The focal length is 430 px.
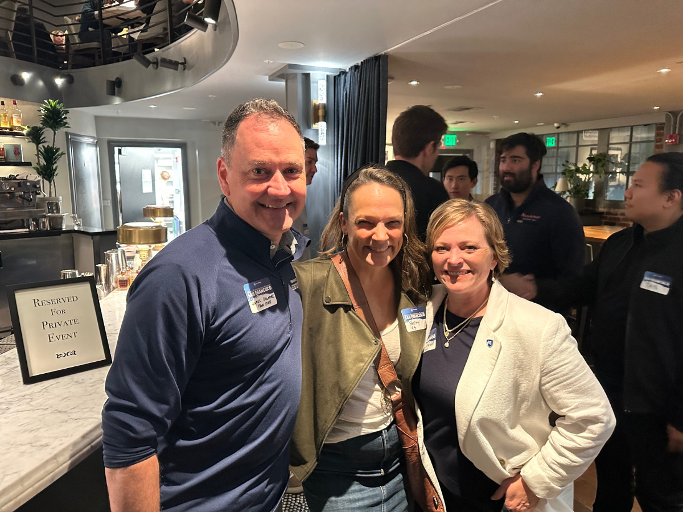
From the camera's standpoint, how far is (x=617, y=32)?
2.89 m

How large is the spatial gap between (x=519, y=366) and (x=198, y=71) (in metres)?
5.51

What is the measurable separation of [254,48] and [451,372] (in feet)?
13.5

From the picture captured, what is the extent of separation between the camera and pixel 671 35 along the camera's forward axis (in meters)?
2.49

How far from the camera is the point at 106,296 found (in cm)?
250

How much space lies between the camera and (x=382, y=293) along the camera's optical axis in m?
1.53

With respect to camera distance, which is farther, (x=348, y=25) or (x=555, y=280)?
(x=348, y=25)

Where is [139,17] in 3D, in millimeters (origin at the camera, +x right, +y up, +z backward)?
(-3177, 3750, -6770)

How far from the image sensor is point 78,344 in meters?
1.43

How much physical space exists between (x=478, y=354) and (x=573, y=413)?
314 millimetres

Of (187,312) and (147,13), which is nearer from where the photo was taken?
(187,312)

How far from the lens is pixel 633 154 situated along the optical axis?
2086 mm

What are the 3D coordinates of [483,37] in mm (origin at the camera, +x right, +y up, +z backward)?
(1125, 1734, -3406)

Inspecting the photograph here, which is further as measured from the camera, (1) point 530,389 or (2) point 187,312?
(1) point 530,389

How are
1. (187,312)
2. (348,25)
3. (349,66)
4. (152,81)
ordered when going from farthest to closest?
(152,81) → (349,66) → (348,25) → (187,312)

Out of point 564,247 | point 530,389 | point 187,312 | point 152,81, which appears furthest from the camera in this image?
point 152,81

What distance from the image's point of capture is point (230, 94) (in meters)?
6.77

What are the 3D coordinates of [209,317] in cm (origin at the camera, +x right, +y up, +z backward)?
(-31, -15, -102)

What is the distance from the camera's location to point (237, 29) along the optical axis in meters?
3.83

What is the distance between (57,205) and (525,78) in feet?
20.3

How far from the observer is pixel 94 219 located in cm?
927

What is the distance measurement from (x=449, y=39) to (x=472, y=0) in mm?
695

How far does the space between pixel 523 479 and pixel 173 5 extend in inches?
304
